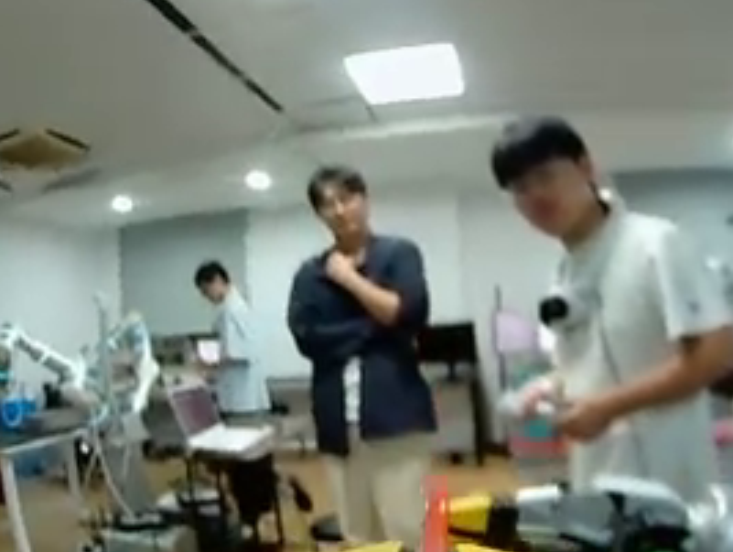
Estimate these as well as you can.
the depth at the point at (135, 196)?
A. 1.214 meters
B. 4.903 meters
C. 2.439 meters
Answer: B.
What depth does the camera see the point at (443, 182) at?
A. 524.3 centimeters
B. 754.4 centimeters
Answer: A.
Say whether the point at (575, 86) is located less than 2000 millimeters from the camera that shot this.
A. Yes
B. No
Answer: B.
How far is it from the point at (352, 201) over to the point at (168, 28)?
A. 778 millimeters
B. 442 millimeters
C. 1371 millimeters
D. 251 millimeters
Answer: C.
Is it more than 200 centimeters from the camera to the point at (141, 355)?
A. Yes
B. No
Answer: A.
